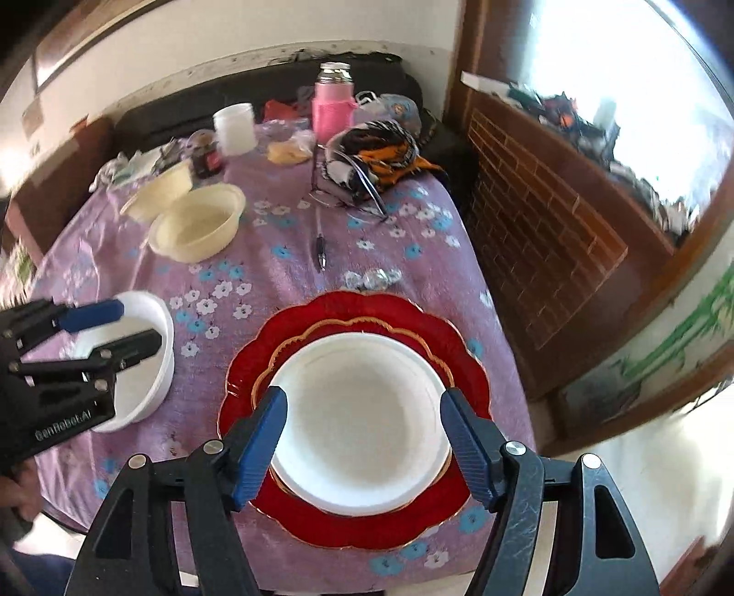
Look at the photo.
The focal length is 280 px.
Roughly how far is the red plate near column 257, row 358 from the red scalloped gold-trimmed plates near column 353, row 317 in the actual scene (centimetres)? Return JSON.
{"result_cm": 9.0}
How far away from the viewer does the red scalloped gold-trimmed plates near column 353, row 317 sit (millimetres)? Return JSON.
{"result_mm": 249}
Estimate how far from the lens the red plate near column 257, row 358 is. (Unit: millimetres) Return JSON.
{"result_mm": 217}
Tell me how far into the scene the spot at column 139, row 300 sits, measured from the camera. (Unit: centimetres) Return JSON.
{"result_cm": 23.0}
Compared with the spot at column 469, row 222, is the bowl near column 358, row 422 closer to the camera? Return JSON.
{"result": true}
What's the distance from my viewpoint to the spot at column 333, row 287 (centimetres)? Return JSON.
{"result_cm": 30.6}
